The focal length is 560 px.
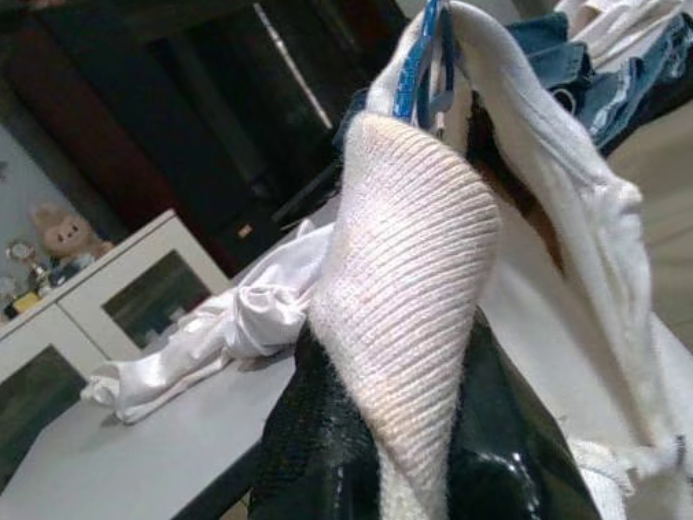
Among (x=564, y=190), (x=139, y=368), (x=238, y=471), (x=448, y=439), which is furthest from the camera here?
(x=139, y=368)

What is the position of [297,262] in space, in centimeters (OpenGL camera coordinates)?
(-3.9, -0.2, -44.1)

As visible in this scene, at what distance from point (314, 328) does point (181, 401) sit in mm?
481

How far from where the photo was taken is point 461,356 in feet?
0.20

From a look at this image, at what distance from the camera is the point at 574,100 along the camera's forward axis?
43.6cm

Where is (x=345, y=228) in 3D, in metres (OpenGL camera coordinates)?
(0.000, 0.004, -0.069)

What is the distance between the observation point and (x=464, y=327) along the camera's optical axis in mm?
63

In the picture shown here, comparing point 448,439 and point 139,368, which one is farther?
point 139,368

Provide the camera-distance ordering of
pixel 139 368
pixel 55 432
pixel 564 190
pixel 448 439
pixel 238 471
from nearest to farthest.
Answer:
1. pixel 448 439
2. pixel 564 190
3. pixel 238 471
4. pixel 139 368
5. pixel 55 432

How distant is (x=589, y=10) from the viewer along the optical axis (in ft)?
2.01

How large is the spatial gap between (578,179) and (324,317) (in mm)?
132

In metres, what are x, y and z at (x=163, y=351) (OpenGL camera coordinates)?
(-0.185, -0.093, -0.563)

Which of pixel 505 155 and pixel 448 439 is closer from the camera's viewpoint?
pixel 448 439

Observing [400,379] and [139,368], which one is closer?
[400,379]

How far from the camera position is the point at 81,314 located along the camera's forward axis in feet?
3.93

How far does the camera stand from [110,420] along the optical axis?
0.65 m

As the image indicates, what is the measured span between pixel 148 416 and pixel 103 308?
2.584 ft

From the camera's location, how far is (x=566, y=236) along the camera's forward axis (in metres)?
0.17

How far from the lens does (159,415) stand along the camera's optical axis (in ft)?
1.68

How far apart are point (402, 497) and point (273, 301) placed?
0.36 meters

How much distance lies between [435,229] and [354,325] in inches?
0.57

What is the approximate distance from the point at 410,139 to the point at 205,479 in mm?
297

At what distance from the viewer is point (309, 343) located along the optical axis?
66 mm
